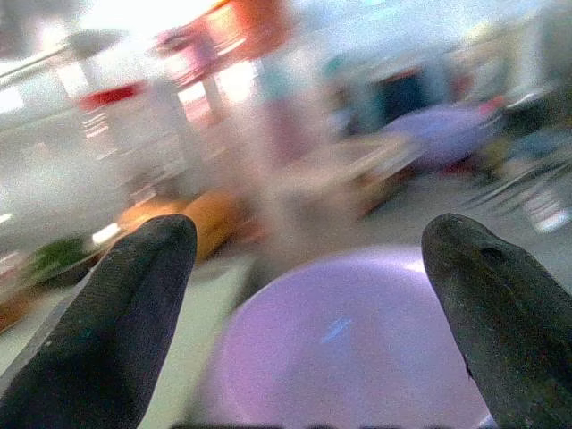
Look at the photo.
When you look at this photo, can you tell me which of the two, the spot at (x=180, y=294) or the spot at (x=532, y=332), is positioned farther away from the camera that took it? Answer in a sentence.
The spot at (x=180, y=294) is more distant.
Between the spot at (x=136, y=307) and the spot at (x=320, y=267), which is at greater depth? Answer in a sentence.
That would be the spot at (x=320, y=267).
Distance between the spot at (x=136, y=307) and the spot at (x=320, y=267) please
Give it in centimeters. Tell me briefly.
roughly 17.4 cm
